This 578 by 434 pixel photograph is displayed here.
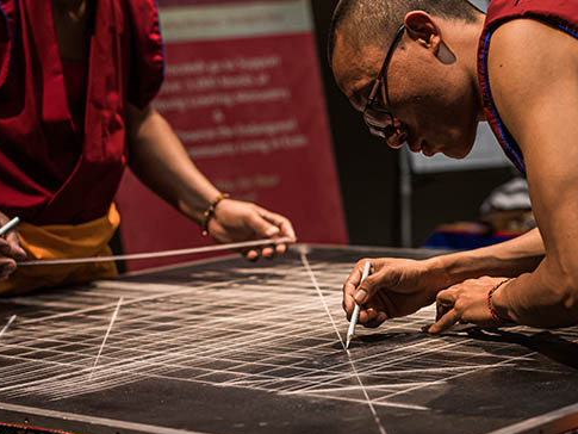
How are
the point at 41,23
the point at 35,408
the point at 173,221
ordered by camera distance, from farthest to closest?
the point at 173,221 > the point at 41,23 > the point at 35,408

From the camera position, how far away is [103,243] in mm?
2747

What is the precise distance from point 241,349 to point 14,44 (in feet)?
3.46

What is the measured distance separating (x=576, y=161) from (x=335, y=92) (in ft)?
17.5

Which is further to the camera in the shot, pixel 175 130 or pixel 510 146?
pixel 175 130

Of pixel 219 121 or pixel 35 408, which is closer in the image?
pixel 35 408

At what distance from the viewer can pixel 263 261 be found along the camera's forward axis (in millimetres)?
3088

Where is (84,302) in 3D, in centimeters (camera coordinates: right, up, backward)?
(-49, -20, -250)

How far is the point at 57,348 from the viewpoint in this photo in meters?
1.96

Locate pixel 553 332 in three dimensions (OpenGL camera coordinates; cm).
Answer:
(48, -21, -188)

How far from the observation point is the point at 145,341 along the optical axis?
198cm

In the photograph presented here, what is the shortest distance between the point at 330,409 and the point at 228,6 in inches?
159

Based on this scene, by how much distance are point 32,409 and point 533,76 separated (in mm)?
866

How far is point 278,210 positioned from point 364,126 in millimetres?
1752

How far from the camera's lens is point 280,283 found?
2.65m

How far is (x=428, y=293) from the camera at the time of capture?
6.62 ft

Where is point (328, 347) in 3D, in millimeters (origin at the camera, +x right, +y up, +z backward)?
(69, -230, -1840)

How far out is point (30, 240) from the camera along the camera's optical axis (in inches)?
100

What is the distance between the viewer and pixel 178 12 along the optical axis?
200 inches

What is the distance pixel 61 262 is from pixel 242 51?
113 inches

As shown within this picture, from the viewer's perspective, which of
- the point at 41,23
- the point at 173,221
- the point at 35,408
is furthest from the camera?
the point at 173,221

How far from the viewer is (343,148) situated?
6.81 metres

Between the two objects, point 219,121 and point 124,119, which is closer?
point 124,119
